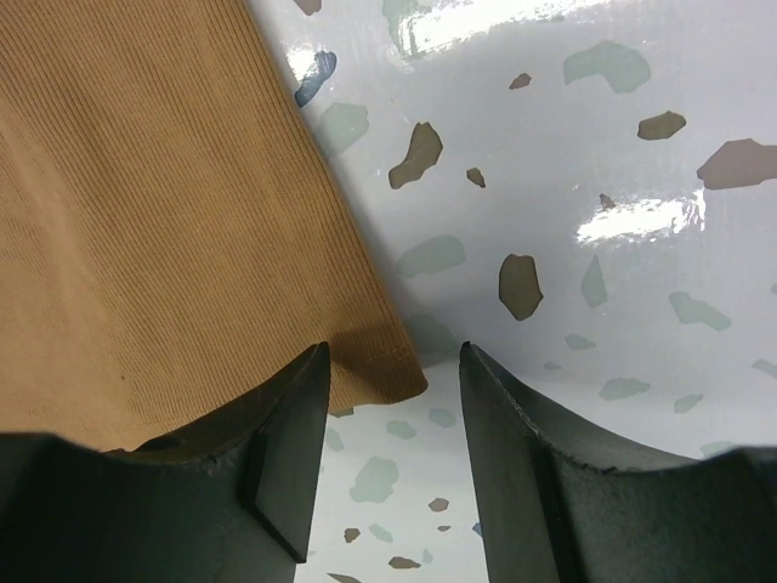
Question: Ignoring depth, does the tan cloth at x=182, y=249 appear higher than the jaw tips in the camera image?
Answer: yes

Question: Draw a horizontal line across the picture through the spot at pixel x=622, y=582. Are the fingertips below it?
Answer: no

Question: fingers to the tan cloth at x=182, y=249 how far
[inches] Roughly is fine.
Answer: 3

